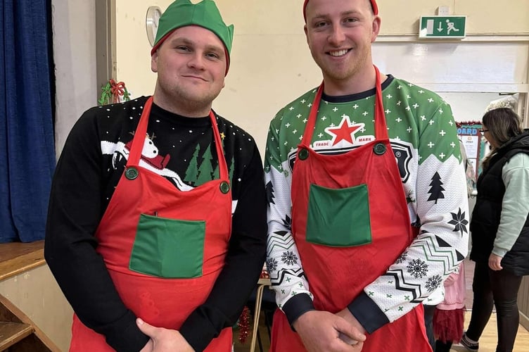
- the green apron pocket @ (x=168, y=248) observed depth: 1.3 meters
- lens-to-reindeer design on jumper @ (x=145, y=160) distance: 1.3 meters
- Distance (the reindeer design on jumper @ (x=145, y=160), the black sweater cuff @ (x=368, y=313)): 0.6 meters
- foreground pick, the red star on jumper @ (x=344, y=131) vs the surface at (x=12, y=49): the red star on jumper @ (x=344, y=131)
- the black sweater cuff @ (x=368, y=313)/the surface at (x=3, y=22) closer to camera: the black sweater cuff @ (x=368, y=313)
